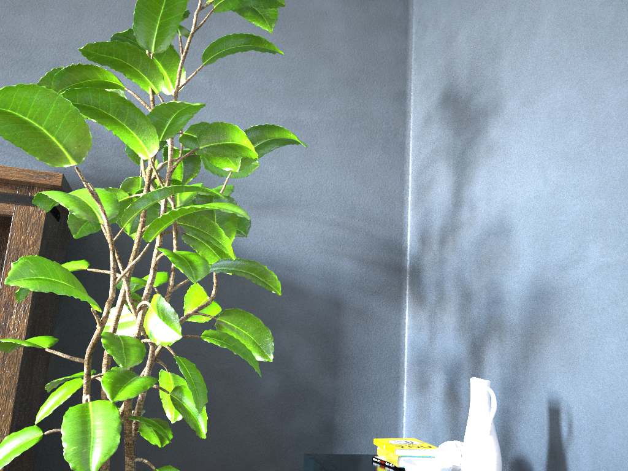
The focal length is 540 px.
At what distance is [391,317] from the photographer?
230 centimetres

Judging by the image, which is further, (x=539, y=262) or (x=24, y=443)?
(x=539, y=262)

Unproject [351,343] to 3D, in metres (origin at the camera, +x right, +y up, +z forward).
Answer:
(0.15, -0.41, 2.23)

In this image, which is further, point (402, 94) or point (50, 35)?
point (402, 94)

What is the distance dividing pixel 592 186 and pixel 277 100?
139 centimetres

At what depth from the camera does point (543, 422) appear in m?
1.44

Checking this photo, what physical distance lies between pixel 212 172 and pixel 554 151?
103 cm

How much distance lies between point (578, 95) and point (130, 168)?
1.58m

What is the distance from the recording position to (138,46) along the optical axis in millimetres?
1687

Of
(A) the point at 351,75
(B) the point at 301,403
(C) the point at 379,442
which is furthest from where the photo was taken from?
(A) the point at 351,75

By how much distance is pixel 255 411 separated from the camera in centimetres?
208

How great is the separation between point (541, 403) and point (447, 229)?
78 centimetres

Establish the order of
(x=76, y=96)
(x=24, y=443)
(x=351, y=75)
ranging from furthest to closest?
(x=351, y=75) → (x=76, y=96) → (x=24, y=443)

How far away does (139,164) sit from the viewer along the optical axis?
66.4 inches

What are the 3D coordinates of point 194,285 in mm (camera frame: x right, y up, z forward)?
(-374, -129, 1697)

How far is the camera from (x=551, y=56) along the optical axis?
157 centimetres

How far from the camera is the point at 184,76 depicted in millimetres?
1751

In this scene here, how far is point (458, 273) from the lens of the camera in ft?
6.38

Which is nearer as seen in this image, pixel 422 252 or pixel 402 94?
pixel 422 252

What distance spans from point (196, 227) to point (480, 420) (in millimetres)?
807

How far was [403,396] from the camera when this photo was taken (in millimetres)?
2248

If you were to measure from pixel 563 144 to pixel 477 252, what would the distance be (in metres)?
0.48

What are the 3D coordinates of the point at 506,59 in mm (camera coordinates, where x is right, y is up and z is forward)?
(637, 611, 1795)
